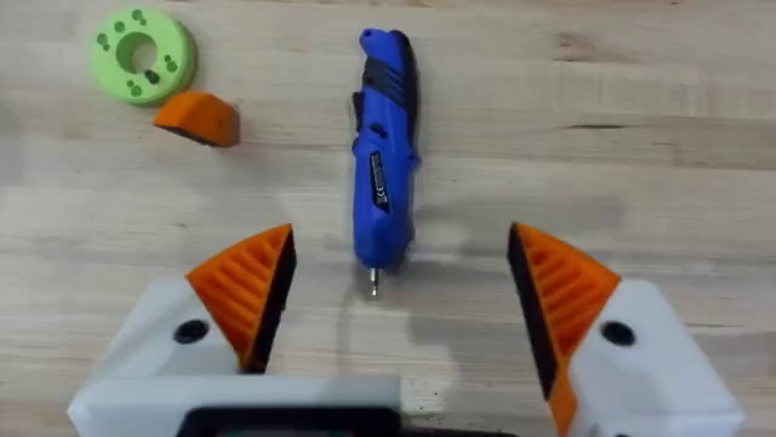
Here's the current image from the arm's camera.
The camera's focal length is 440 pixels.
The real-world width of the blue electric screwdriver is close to 5.1 centimetres.
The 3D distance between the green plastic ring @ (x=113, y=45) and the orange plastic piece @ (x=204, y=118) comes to 12.9 centimetres.
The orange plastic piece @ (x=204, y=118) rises 8.6 centimetres from the table.
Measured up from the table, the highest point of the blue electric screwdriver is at 4.4 centimetres.
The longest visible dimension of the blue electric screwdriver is 19.7 centimetres.
